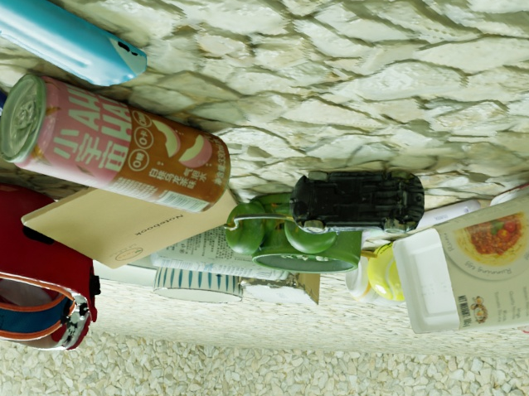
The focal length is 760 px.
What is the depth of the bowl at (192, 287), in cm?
97.6
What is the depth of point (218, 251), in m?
0.780
